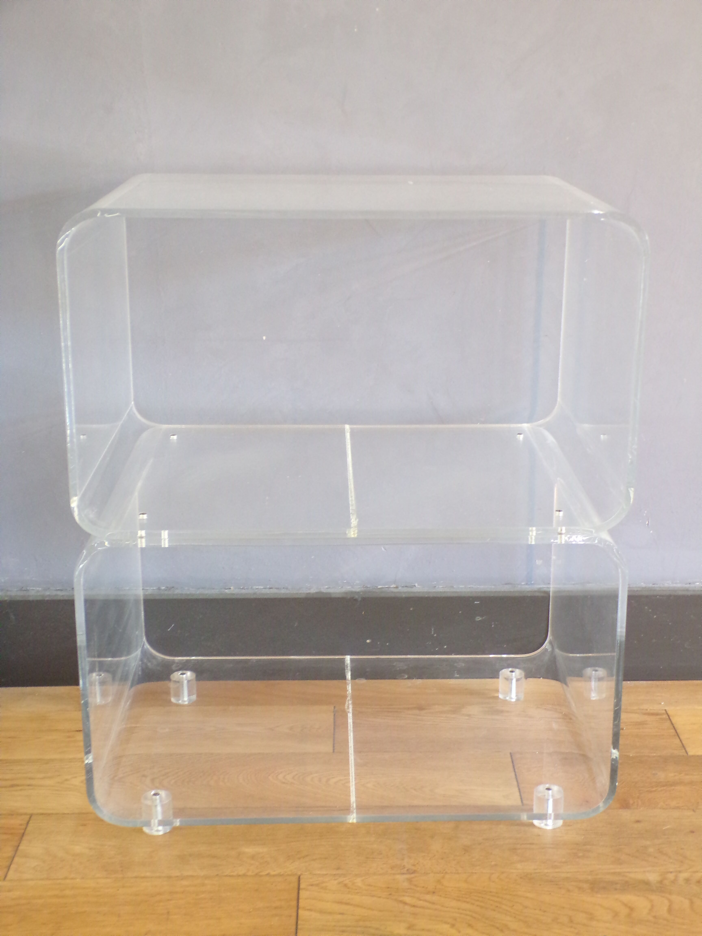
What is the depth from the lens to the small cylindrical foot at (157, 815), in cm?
156.9
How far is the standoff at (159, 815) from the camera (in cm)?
156.9
